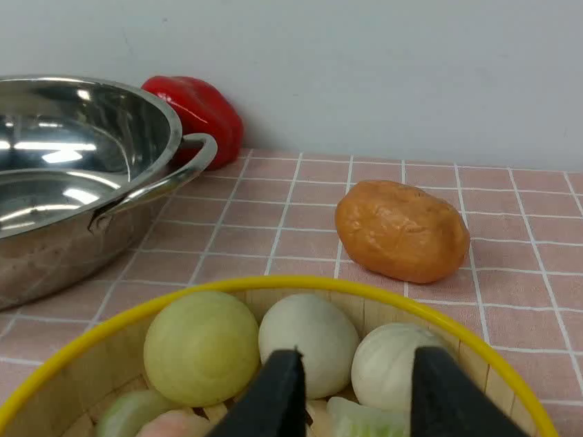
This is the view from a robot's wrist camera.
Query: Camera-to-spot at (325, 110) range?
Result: The distance from the camera to the spot at (325, 110) is 56.7 centimetres.
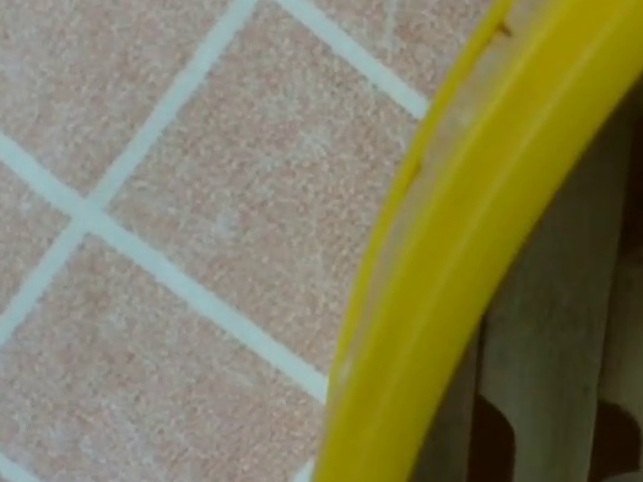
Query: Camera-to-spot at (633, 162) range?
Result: The distance from the camera to the spot at (633, 162) is 12.0 centimetres.
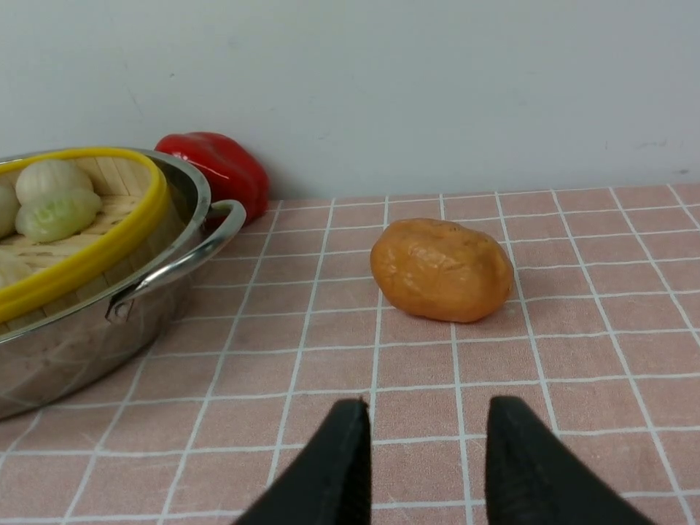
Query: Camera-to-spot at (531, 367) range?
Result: The distance from the camera to the spot at (531, 367) is 36.5 centimetres.
